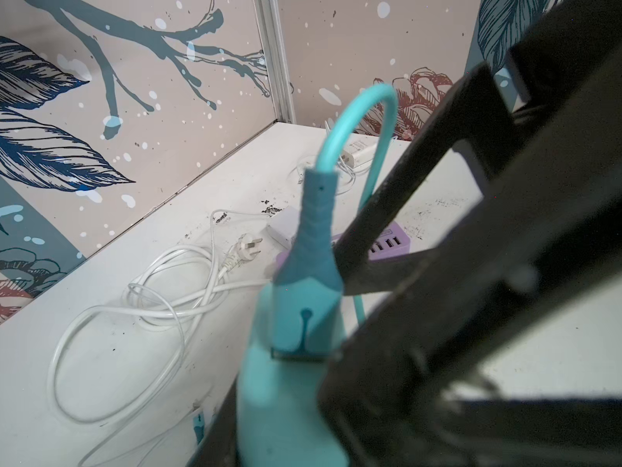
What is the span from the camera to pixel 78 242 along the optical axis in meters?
0.423

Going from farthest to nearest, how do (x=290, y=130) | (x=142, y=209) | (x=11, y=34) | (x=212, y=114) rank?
1. (x=290, y=130)
2. (x=212, y=114)
3. (x=142, y=209)
4. (x=11, y=34)

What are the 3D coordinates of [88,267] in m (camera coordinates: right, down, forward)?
(-0.361, 0.051, 0.395)

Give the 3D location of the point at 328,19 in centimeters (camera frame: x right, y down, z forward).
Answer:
(3.3, -41.3, 53.8)

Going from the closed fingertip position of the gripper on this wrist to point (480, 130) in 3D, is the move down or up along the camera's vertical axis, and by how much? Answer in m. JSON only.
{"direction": "up", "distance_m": 0.079}

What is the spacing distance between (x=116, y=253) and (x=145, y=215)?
0.118 metres

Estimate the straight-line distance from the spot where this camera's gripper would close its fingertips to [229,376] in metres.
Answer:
0.202

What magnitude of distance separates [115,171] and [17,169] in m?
0.127

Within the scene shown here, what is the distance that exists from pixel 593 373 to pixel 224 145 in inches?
26.22

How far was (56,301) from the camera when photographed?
0.351 metres

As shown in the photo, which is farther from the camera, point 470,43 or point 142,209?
point 142,209

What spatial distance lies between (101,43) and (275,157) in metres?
0.336

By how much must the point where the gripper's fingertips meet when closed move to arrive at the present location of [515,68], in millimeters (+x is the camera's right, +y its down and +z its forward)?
(79, -102, 0)

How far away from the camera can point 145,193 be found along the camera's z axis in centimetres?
49.8

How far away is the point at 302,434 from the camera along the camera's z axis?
0.156 feet

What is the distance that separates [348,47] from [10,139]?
0.598m

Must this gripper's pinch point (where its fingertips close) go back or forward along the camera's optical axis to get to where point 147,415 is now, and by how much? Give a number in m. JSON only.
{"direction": "forward", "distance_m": 0.149}

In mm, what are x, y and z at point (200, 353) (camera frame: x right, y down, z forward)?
(-122, 123, 281)

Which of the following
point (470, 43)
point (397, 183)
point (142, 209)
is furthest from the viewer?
point (142, 209)

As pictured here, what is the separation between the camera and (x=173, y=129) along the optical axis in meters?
0.513

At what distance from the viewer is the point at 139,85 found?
1.446 feet

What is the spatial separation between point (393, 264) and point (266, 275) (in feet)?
0.882

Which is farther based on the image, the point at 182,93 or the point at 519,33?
the point at 182,93

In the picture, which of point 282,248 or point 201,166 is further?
point 201,166

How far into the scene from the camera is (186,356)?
280 millimetres

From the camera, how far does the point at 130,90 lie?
43.2 cm

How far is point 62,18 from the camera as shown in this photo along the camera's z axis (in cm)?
33.7
